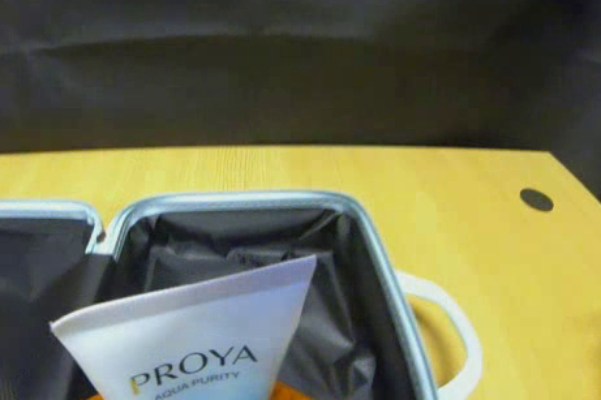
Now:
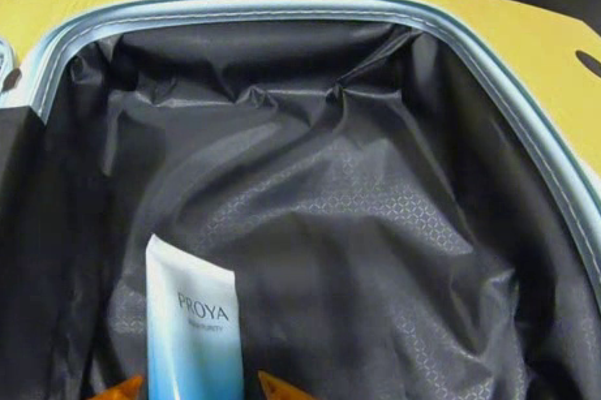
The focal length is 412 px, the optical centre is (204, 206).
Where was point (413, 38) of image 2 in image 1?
[337, 217]
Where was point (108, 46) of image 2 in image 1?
[153, 219]
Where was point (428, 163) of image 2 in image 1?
[336, 296]
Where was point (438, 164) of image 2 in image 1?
[343, 297]
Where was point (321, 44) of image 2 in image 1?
[279, 223]
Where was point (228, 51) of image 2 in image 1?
[221, 227]
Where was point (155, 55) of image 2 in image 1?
[179, 227]
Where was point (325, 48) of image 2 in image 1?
[281, 226]
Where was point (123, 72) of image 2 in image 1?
[160, 235]
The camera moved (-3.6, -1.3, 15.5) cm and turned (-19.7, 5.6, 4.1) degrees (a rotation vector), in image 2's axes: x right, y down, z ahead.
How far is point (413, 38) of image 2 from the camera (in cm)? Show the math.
Match in image 1: (337, 217)
Lens distortion: too large to triangulate
Depth by eye ≈ 19.5 cm
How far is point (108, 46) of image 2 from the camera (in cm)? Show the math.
Match in image 1: (153, 219)
Lens distortion: too large to triangulate
Depth by eye ≈ 19.2 cm
